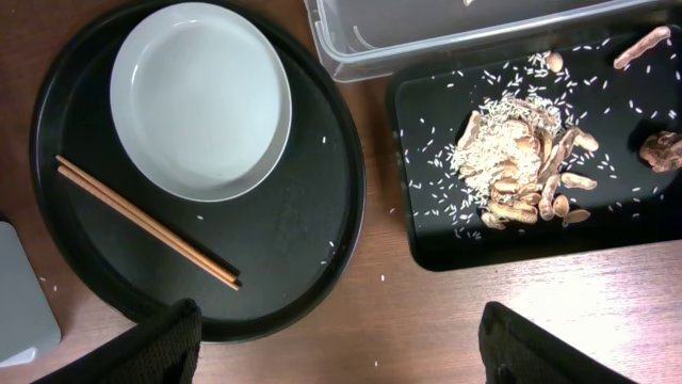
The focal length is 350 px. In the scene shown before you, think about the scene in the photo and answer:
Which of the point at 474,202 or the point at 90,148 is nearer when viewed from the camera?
the point at 474,202

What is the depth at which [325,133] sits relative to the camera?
34.6 centimetres

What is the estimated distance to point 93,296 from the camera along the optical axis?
426 mm

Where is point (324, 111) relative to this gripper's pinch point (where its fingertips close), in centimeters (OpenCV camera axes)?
(-1.3, -11.3, 24.6)

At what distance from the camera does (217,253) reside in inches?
15.27

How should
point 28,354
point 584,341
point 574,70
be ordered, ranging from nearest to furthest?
point 574,70
point 584,341
point 28,354

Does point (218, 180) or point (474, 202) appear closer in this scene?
point (474, 202)

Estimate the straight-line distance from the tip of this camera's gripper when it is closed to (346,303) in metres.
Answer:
0.30

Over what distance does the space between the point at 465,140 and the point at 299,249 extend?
0.20 m

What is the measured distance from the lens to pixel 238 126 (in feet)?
1.17

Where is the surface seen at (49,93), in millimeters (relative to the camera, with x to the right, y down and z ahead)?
(-300, -102, 356)

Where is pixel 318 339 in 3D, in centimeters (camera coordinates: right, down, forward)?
(-2.3, 17.1, 39.9)

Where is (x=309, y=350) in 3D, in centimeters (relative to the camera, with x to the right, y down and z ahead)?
(-3.3, 18.6, 40.4)

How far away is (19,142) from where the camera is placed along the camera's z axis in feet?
1.30

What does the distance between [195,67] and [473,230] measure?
1.067ft

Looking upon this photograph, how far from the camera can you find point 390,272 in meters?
0.37

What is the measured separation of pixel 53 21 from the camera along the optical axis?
36.3 centimetres

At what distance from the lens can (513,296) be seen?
36.1cm

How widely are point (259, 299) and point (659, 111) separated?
431mm

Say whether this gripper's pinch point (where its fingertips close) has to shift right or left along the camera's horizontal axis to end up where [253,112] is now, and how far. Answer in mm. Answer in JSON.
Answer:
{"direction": "left", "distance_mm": 86}

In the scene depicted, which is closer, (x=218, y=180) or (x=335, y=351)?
(x=218, y=180)

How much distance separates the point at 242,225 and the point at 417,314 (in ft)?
0.70

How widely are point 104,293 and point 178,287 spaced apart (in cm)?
8.6

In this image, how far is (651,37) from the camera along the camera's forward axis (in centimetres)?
29.3

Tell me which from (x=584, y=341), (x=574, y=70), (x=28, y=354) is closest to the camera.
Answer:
(x=574, y=70)

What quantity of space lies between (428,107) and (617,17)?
160 millimetres

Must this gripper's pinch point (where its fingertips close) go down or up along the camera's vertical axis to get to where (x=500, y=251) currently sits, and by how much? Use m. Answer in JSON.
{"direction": "down", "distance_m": 0.025}
